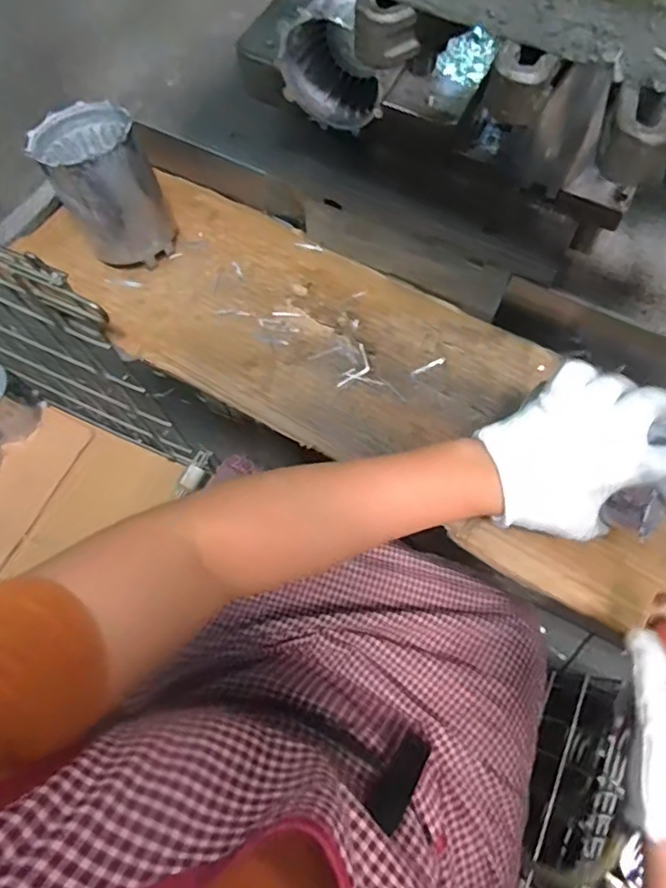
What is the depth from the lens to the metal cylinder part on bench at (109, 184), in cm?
56.0
